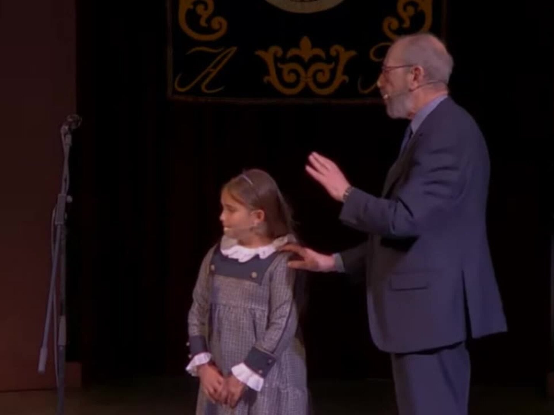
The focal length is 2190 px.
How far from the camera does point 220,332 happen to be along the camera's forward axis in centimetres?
607

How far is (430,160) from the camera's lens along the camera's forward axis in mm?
5056

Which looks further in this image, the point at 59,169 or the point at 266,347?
the point at 59,169

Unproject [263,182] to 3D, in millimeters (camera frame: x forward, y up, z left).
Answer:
(6129, 70, 37)

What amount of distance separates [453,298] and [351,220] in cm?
31

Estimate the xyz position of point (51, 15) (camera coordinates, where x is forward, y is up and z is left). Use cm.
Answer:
(1003, 88, 103)

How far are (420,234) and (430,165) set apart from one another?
0.16 m

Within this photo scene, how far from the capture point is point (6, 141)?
9.99 metres

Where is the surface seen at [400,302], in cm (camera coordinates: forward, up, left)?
(518, -22, -29)

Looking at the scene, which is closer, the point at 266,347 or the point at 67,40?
the point at 266,347

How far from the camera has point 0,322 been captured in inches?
397

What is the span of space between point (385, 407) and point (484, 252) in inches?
181

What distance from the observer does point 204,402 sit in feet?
20.4

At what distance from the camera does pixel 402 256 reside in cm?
519

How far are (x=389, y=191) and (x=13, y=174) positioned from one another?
4.91m

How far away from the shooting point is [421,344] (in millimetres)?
5119

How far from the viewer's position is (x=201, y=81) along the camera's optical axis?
10.3m

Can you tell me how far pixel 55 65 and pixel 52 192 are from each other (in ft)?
1.92

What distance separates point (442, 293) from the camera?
16.8 feet

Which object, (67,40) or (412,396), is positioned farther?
(67,40)

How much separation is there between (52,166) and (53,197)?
0.15 m
